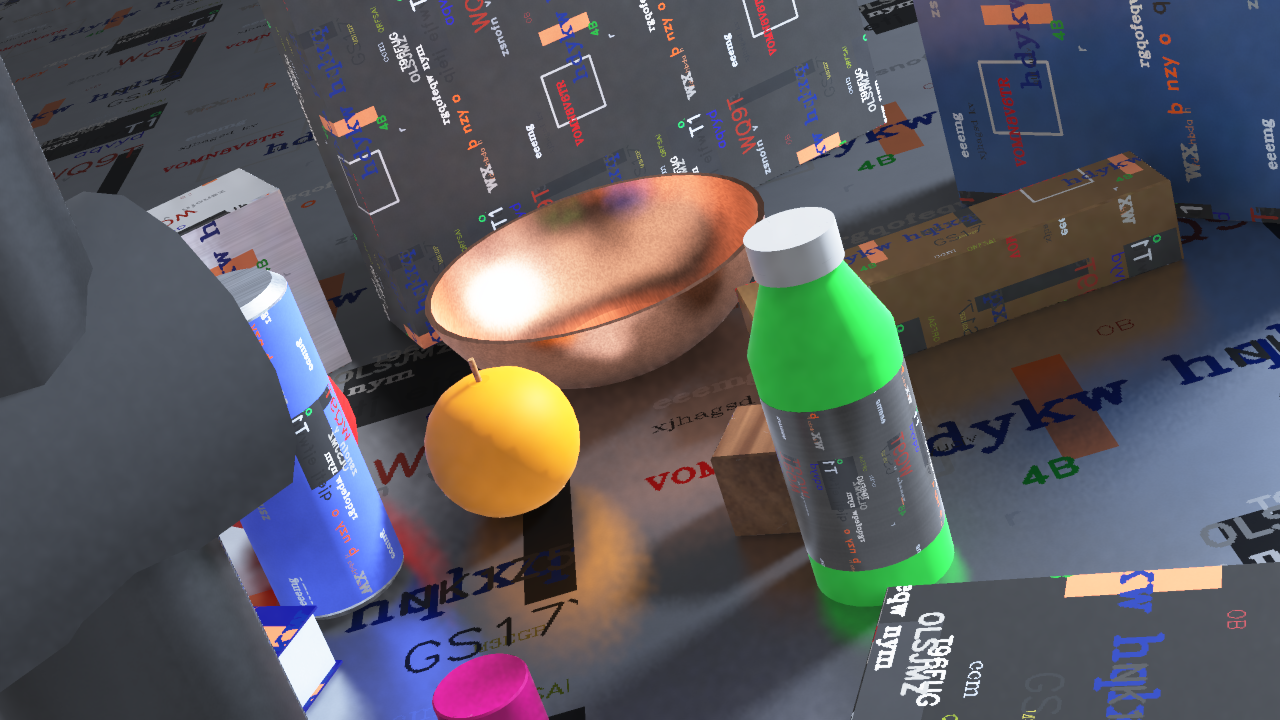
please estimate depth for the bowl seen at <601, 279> 87.9 cm
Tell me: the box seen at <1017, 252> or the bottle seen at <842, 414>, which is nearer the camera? the bottle
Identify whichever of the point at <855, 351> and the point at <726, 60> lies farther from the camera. the point at <726, 60>
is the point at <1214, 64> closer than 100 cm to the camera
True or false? true
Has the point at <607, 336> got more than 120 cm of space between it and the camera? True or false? false
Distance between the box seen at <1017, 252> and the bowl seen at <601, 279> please 22.9 cm
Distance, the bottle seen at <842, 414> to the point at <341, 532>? 21.8 cm
